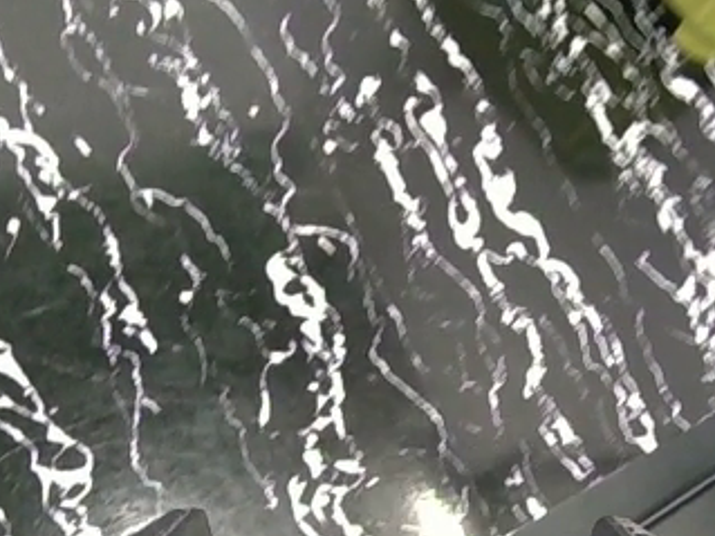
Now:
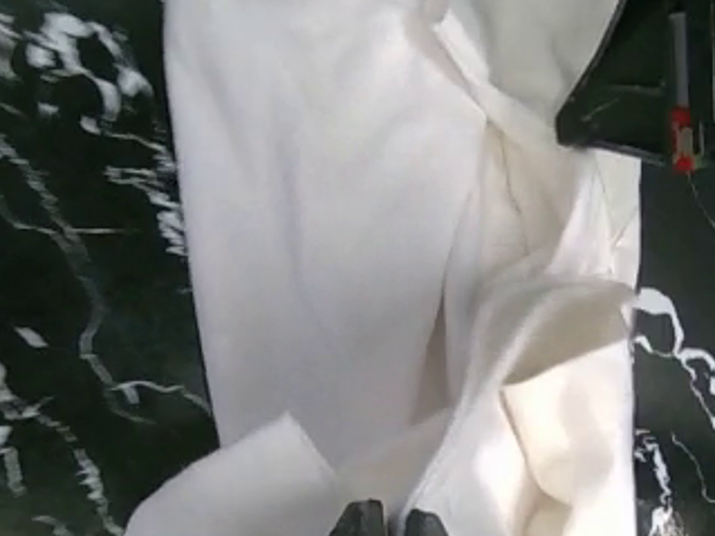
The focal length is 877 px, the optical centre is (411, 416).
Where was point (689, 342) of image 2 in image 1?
[553, 255]
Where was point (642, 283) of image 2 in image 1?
[515, 208]
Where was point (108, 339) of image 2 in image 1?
[137, 160]
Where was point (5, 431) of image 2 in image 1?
[54, 203]
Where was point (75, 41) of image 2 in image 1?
out of view
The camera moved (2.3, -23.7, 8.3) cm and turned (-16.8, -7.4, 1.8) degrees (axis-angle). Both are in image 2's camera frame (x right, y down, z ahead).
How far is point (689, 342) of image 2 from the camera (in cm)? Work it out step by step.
Match in image 1: (553, 255)
Lens distortion: small
With the camera's turn undone = (553, 255) rotated by (16.8, 7.4, -1.8) degrees = (685, -53)
Disparity in y = -53 - 342 = -395 px
Pixels from centre = -53 - 416 = -469 px
Depth = (focal length * move down - pixels from centre * move ahead) / disparity = (877 * (-23.7) - (-469) * 8.3) / (-395) = (-20784.9 - (-3892.7)) / (-395) = -16892.2 / (-395) = 42.8 cm
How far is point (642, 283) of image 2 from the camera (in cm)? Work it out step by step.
Match in image 1: (515, 208)
Lens distortion: small
With the camera's turn undone = (515, 208) rotated by (16.8, 7.4, -1.8) degrees = (642, -109)
Disparity in y = -109 - 283 = -392 px
Pixels from centre = -109 - 416 = -525 px
Depth = (focal length * move down - pixels from centre * move ahead) / disparity = (877 * (-23.7) - (-525) * 8.3) / (-392) = (-20784.9 - (-4357.5)) / (-392) = -16427.4 / (-392) = 41.9 cm
